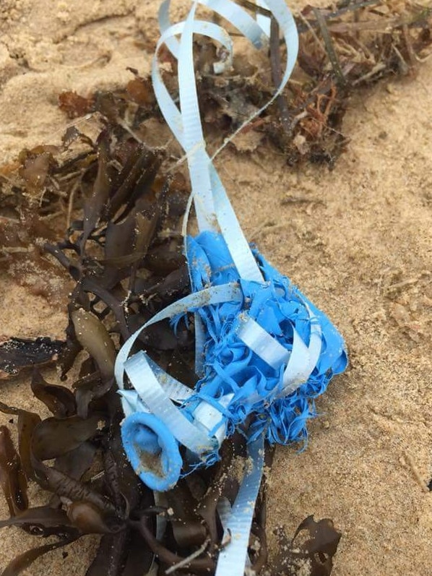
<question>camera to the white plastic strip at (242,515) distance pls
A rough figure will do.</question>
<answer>0.24 metres</answer>
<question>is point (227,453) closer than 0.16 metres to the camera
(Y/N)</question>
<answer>N</answer>
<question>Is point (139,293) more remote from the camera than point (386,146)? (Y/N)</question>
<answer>N</answer>
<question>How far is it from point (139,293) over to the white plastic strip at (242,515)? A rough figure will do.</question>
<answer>0.08 metres</answer>
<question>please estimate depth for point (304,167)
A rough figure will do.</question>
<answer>0.32 metres</answer>
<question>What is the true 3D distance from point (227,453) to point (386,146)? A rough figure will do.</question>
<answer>0.13 metres</answer>
